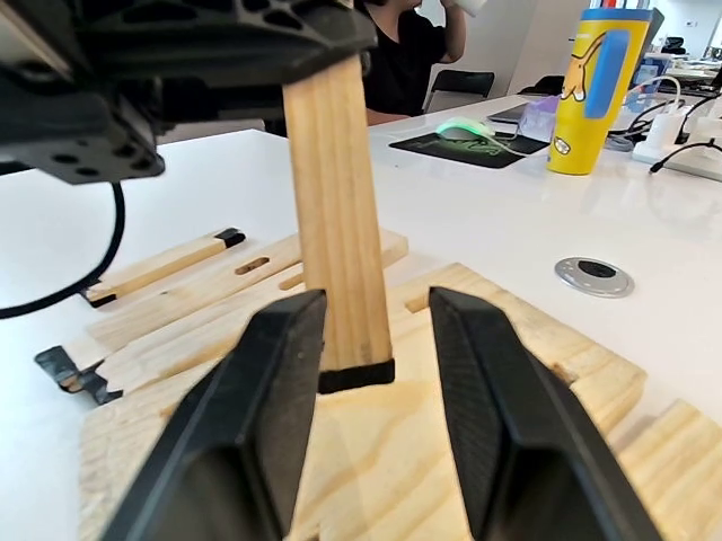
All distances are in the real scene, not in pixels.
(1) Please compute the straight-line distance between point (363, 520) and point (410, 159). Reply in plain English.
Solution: Point (410, 159) lies at a distance from point (363, 520) of about 23.0 in.
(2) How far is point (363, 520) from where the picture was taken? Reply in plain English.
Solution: Along the camera's viewing axis, point (363, 520) is 4.7 in out.
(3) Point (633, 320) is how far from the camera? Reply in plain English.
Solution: Point (633, 320) has a depth from the camera of 9.5 in.
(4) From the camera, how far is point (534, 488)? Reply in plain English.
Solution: The distance from the camera to point (534, 488) comes out to 2.1 in.
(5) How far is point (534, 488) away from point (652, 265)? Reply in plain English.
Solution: The direct distance between point (534, 488) and point (652, 265) works out to 13.4 in.
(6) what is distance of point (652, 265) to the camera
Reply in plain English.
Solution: The camera is separated from point (652, 265) by 11.9 in.
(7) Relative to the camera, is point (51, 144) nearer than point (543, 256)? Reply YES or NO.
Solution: YES
